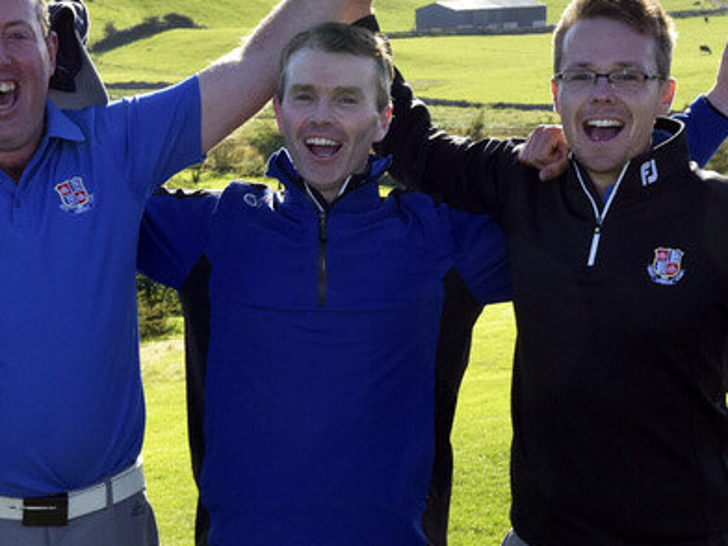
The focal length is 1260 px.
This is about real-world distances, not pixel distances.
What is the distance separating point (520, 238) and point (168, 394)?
609 inches

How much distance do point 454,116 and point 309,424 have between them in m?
70.4

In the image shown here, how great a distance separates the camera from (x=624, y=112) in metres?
4.55

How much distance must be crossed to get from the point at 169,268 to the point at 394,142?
107cm

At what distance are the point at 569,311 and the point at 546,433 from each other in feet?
1.49

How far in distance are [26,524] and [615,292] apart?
2247 mm

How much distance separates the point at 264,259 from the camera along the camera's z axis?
457 cm

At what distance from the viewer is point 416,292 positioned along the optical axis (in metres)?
4.56

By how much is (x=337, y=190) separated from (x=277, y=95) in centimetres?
44

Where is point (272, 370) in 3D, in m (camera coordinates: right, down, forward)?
(-0.33, 0.35, 4.50)

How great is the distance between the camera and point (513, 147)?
5.00 m

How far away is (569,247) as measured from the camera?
14.9ft

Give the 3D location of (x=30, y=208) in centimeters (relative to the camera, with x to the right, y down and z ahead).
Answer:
(-123, -24, 460)

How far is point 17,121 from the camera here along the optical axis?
461cm

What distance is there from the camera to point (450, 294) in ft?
15.2

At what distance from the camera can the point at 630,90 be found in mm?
4577

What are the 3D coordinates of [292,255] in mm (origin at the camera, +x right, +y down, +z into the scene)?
(-260, -65, 4548)

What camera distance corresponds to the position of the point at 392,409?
179 inches
